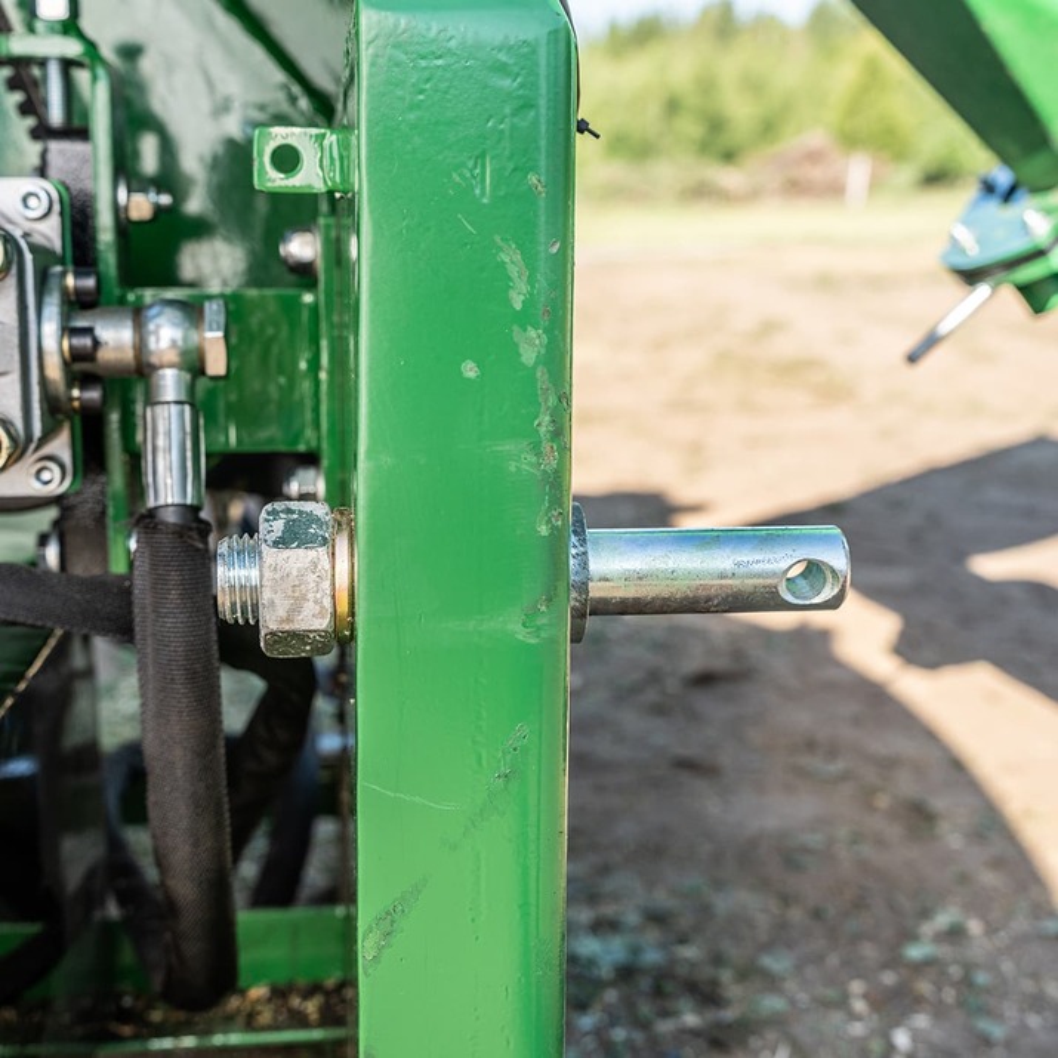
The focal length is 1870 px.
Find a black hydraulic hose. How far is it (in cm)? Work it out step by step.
Position in the image: (185, 758)
Edge pixels: (167, 523), (203, 1006)
Apparent size = √((203 − 167)² + (1006 − 523)²) = 484 px
Real size ≈ 17.1 cm
Distance = focal length × real size / apparent size = 1870 × 17.1 / 484 = 66.1 cm
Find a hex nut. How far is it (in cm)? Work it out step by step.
Position in the image: (296, 579)
Edge pixels: (295, 503), (298, 656)
Apparent size = √((298 − 295)² + (656 − 503)²) = 153 px
Real size ≈ 4.5 cm
Distance = focal length × real size / apparent size = 1870 × 4.5 / 153 = 55.0 cm
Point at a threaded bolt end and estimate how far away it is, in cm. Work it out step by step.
Position in the image: (238, 579)
Edge pixels: (237, 536), (238, 623)
Apparent size = √((238 − 237)² + (623 − 536)²) = 87 px
Real size ≈ 2.7 cm
Distance = focal length × real size / apparent size = 1870 × 2.7 / 87 = 58.0 cm
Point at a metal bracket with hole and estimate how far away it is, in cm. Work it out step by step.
Position in the image: (304, 160)
Edge pixels: (253, 157), (352, 162)
Apparent size = √((352 − 253)² + (162 − 157)²) = 99 px
Real size ≈ 3.1 cm
Distance = focal length × real size / apparent size = 1870 × 3.1 / 99 = 58.6 cm
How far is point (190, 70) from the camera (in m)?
0.84
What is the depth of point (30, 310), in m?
0.65
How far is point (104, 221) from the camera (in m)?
0.75
